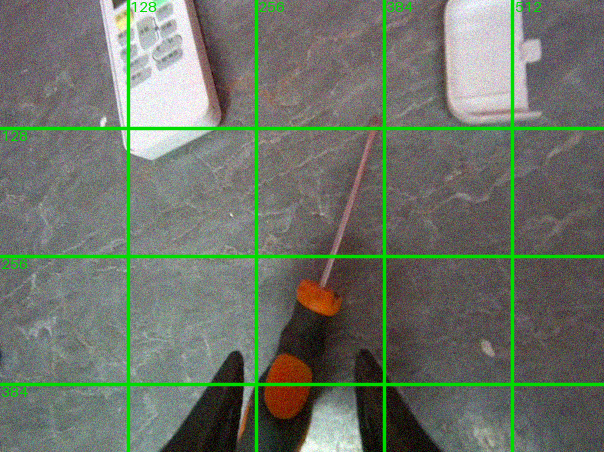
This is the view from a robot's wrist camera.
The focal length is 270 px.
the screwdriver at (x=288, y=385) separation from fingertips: 0.4in.
